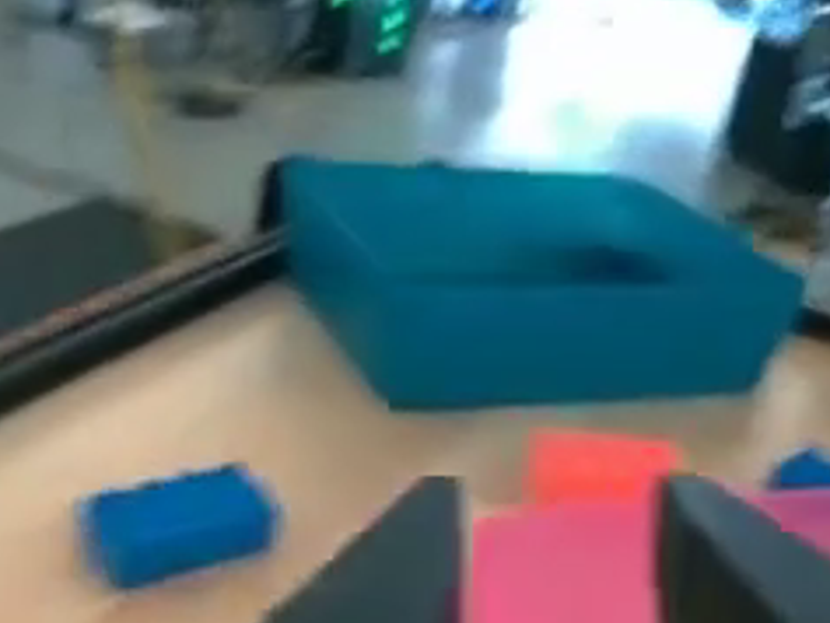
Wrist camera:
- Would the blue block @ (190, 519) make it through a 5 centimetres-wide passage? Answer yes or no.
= Yes
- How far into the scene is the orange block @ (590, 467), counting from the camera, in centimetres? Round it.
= 49
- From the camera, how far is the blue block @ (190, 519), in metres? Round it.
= 0.40
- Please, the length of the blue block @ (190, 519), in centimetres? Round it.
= 7
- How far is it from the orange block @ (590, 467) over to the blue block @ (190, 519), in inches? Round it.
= 7
